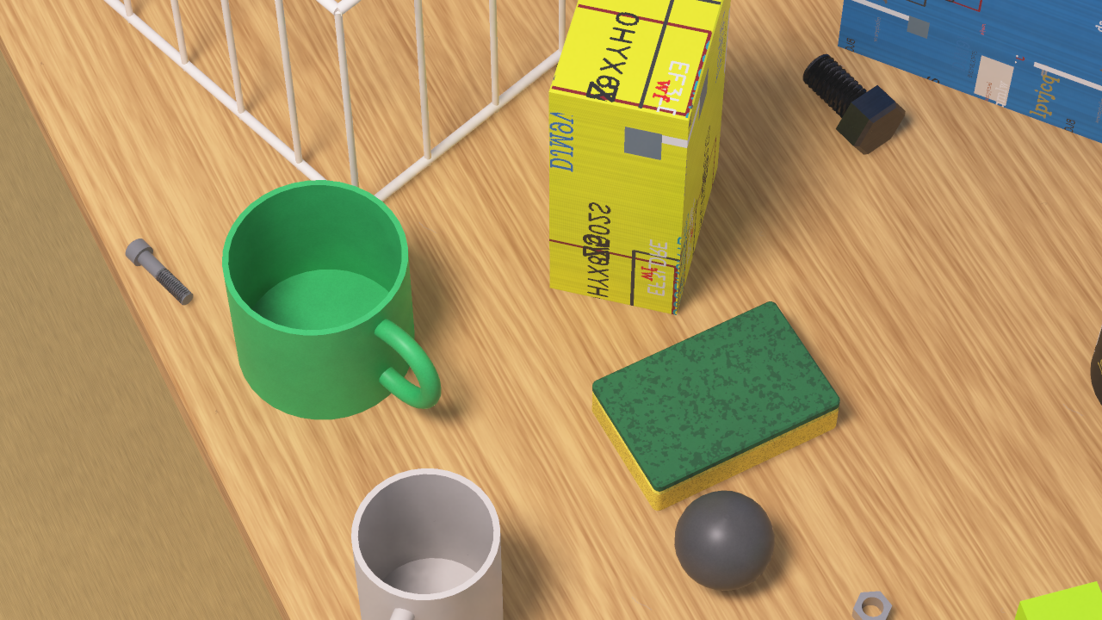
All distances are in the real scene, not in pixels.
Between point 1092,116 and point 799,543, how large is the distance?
0.288 m

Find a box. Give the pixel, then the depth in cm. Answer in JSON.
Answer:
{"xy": [634, 146], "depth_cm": 137.7}

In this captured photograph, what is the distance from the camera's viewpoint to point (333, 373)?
1.422 m

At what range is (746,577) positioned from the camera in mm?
1381

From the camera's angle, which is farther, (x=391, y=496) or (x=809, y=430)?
(x=809, y=430)

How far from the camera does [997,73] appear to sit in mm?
1538

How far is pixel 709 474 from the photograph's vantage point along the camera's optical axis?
4.673 ft

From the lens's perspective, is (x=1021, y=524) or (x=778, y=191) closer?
(x=1021, y=524)

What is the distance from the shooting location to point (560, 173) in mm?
1411

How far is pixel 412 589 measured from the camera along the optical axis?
1404mm

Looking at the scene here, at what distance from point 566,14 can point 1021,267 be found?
0.282 metres

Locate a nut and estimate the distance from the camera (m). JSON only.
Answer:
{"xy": [874, 601], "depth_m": 1.400}

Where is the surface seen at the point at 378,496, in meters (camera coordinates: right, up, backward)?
(-0.078, -0.084, -1.341)

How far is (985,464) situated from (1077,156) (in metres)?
0.194

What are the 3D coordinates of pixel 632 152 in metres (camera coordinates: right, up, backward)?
(0.038, 0.073, -1.381)

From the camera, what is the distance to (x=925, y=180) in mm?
1534

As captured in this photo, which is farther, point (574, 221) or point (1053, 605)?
point (574, 221)

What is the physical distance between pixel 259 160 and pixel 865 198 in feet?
1.032

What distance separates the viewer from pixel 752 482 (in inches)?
56.65
